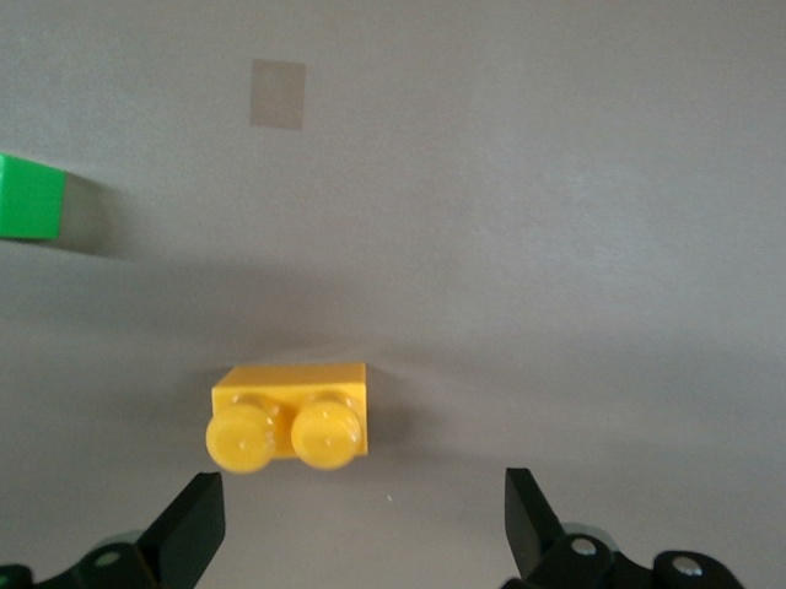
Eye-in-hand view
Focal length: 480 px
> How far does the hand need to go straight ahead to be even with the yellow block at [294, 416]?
3.0 centimeters.
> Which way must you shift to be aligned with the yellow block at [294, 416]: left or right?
Left.
